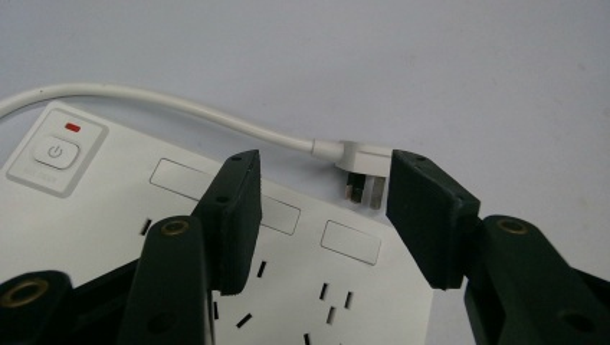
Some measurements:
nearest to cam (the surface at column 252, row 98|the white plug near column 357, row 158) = white plug near column 357, row 158
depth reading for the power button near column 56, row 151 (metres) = 0.143
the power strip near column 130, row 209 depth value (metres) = 0.143
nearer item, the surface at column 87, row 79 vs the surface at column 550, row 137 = surface at column 87, row 79
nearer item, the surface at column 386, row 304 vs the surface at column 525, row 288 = surface at column 525, row 288
